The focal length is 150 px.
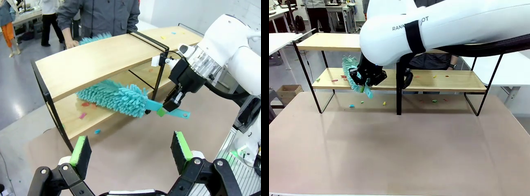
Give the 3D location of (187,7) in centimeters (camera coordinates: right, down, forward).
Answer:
(100.1, -163.2, 210.4)

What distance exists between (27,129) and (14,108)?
56.2 centimetres

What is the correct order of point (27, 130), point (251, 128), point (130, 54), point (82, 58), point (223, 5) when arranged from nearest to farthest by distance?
1. point (82, 58)
2. point (130, 54)
3. point (251, 128)
4. point (27, 130)
5. point (223, 5)

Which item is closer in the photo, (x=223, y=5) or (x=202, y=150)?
(x=202, y=150)

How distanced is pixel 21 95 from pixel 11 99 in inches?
7.38

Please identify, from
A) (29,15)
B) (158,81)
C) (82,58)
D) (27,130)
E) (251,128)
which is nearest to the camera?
(82,58)

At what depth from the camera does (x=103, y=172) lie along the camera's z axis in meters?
0.51

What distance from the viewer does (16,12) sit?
2.31 metres

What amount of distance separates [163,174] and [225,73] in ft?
9.57

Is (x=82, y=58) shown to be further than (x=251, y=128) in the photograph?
No

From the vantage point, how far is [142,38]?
0.54 metres

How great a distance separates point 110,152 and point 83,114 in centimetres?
20.0

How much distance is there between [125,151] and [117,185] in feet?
0.50

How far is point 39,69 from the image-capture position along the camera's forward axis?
1.207 feet

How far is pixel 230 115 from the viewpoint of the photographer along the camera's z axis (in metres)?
0.79

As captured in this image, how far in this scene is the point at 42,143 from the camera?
1.817 feet

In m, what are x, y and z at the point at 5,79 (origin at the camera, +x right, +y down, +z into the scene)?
(-2.309, -0.377, 2.025)

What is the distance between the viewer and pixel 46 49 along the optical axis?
2.78 metres

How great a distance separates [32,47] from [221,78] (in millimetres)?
4328

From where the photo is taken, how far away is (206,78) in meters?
0.33

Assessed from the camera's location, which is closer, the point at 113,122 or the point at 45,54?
the point at 113,122

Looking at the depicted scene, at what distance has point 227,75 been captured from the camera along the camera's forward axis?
2.81 meters

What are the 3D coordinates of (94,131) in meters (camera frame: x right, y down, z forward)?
(-0.158, 0.138, 0.636)
